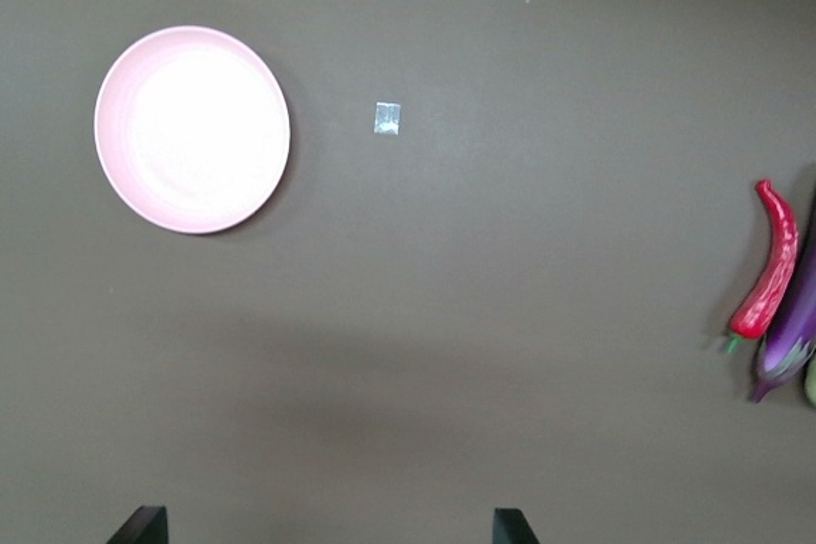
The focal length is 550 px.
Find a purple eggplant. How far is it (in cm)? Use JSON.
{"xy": [789, 342], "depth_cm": 54.1}
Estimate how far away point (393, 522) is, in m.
0.628
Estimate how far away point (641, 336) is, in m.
0.578
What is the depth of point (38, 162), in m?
0.581
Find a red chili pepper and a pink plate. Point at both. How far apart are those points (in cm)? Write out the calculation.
Red chili pepper: pixel (751, 320), depth ~ 54.6 cm
Pink plate: pixel (190, 108), depth ~ 55.9 cm
Difference in the image plane ~ 60.7 cm
Depth difference = 55.9 - 54.6 = 1.3 cm
Total distance = sqrt(difference in the image plane**2 + depth difference**2) = sqrt(60.7**2 + 1.3**2) = 60.7 cm
